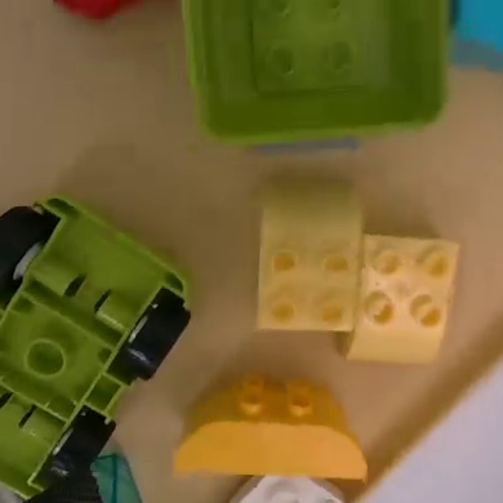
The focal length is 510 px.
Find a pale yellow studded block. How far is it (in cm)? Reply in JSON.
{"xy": [314, 218], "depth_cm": 17.1}
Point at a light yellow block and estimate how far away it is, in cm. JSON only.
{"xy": [408, 274], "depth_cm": 17.6}
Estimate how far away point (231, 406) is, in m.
0.180
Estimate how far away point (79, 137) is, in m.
0.176
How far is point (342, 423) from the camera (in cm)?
18.1
